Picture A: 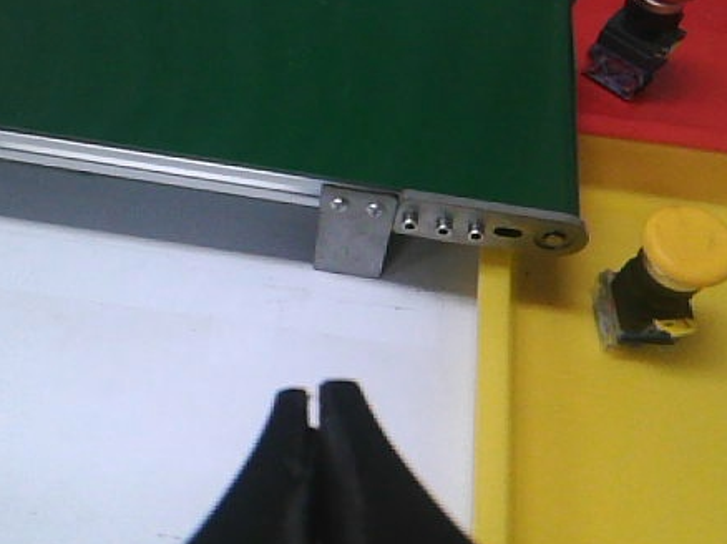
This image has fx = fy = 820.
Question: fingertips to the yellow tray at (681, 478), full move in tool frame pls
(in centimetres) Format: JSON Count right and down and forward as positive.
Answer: {"right_cm": 15.4, "down_cm": 15.4, "forward_cm": 19.6}

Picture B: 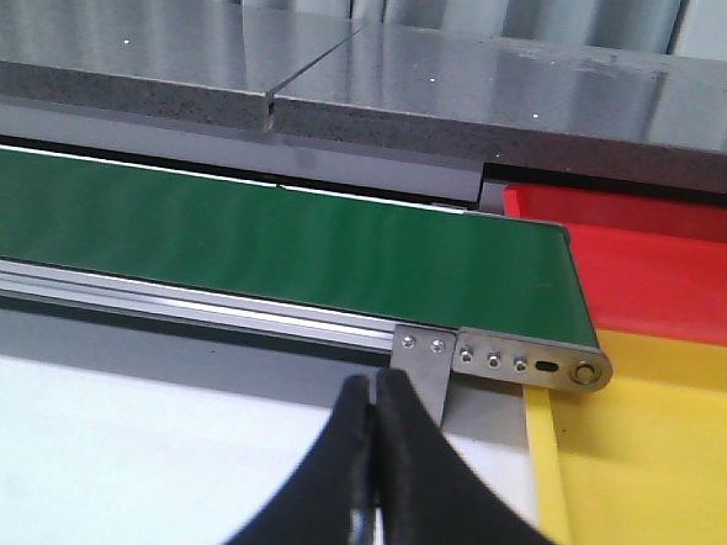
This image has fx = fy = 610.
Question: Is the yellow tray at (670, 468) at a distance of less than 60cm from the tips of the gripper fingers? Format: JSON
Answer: {"result": true}

